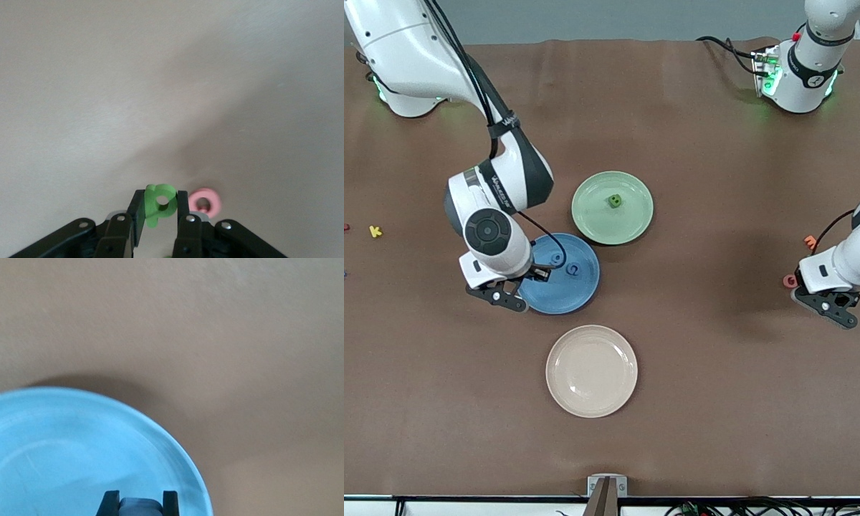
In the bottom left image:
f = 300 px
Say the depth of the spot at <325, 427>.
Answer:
0.214 m.
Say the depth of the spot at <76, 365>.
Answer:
0.188 m.
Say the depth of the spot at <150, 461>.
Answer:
0.196 m.
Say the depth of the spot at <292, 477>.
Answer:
0.220 m.
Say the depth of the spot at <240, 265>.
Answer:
0.187 m.
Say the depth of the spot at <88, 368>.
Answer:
0.189 m.
